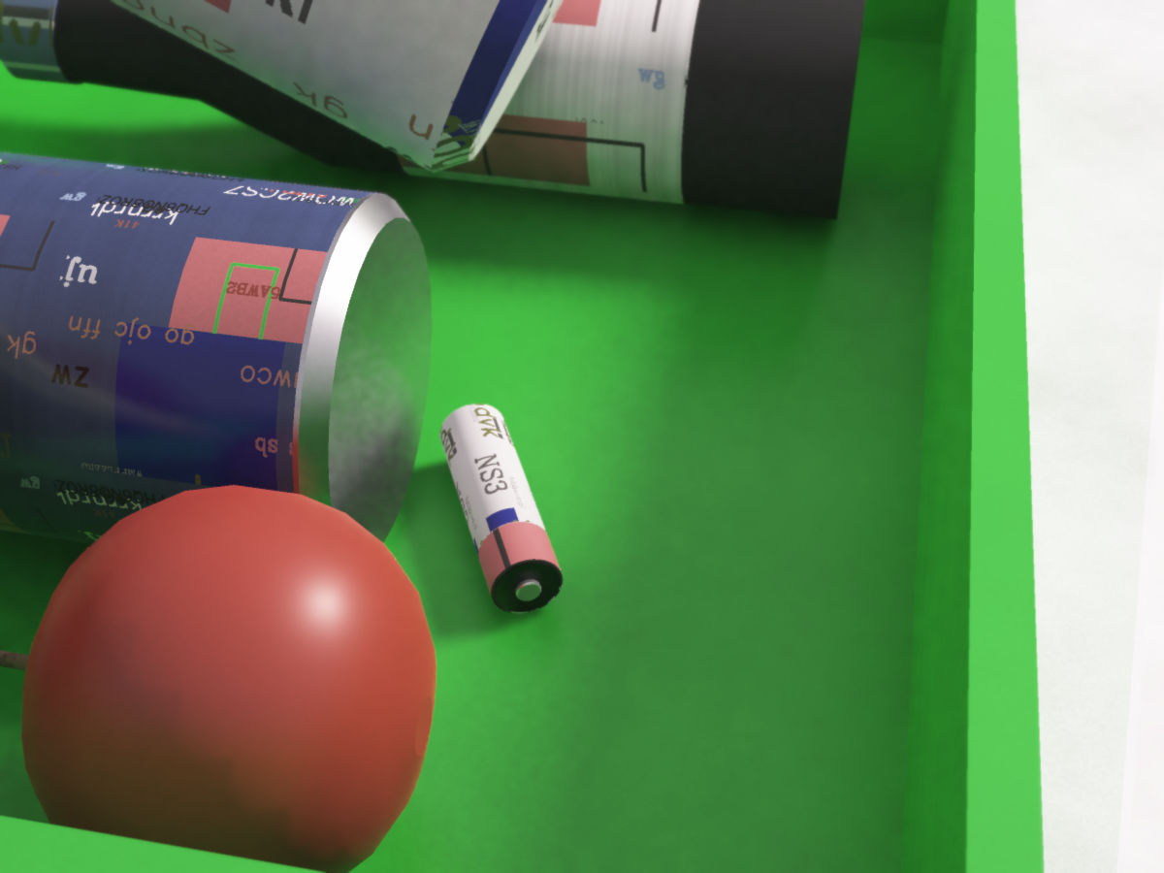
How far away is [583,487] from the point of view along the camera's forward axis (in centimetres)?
33.7

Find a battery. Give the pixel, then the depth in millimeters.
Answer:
[500,510], 310 millimeters

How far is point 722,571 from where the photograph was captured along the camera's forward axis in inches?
12.50

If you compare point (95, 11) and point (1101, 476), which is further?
point (95, 11)

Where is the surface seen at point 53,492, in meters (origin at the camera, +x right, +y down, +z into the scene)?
(-0.095, 0.010, 0.284)

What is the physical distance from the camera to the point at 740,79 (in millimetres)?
383

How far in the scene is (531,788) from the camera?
27.6 centimetres

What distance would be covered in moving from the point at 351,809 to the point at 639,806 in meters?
0.063

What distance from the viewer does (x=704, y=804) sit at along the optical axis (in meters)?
0.273

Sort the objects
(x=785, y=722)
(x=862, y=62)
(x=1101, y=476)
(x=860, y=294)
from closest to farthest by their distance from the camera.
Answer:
(x=785, y=722), (x=1101, y=476), (x=860, y=294), (x=862, y=62)

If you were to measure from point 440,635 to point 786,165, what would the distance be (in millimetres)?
156

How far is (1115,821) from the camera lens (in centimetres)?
27.4

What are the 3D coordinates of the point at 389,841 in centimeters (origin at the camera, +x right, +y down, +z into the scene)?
(-3.3, 6.8, 26.7)

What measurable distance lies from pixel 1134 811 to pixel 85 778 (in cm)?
93.6

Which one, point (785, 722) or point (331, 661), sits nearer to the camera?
point (331, 661)

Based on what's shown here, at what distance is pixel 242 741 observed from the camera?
0.216 metres

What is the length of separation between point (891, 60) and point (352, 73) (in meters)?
0.230

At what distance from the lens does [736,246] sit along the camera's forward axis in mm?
411
